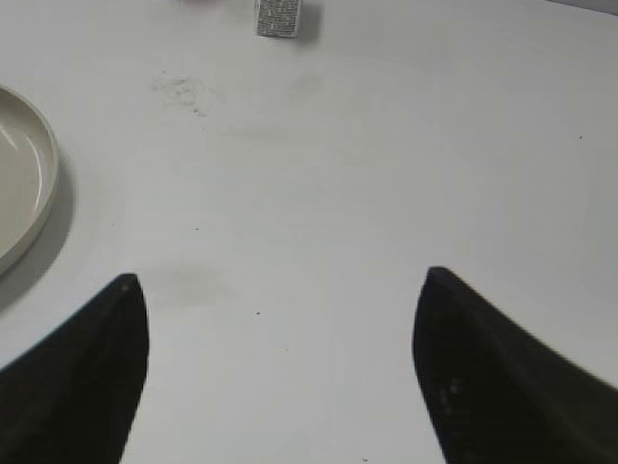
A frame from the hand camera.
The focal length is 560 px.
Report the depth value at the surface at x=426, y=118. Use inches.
roughly 18.9in
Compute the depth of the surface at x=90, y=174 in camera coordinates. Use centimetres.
roughly 42.8cm
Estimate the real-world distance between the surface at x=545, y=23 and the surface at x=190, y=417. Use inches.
roughly 20.0in
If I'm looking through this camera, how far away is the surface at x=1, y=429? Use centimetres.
roughly 6.7cm
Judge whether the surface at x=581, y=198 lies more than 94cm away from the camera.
no
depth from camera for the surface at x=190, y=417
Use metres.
roughly 0.325m
